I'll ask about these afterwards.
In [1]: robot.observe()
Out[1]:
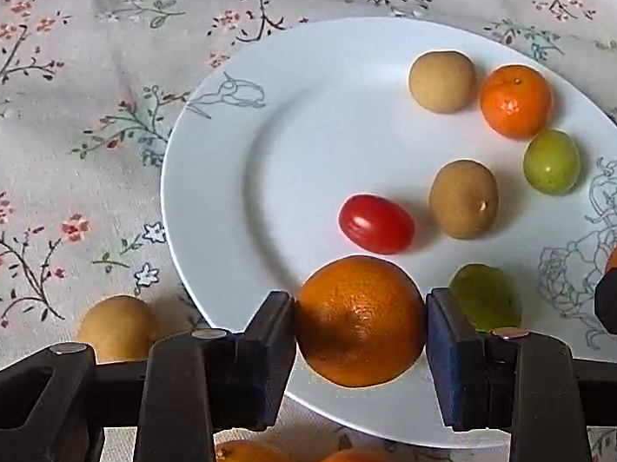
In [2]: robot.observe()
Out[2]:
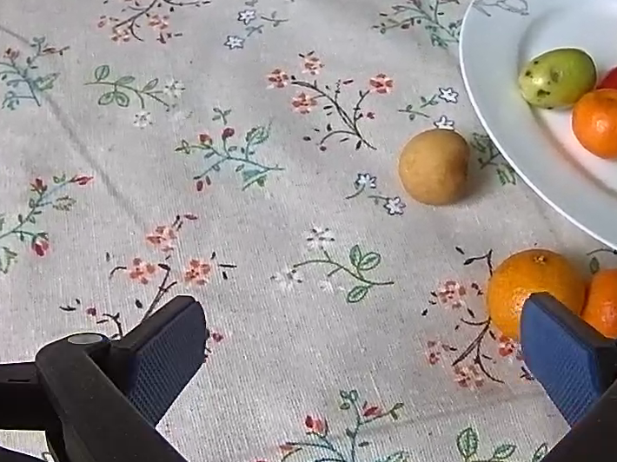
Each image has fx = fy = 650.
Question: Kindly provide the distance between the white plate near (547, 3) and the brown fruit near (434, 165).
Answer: 14.4 cm

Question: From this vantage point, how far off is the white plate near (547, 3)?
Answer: 33.2 cm

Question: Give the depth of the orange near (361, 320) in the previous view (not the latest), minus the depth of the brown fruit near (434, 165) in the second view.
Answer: -10.0 cm

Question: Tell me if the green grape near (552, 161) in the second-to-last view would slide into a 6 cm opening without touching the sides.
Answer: yes

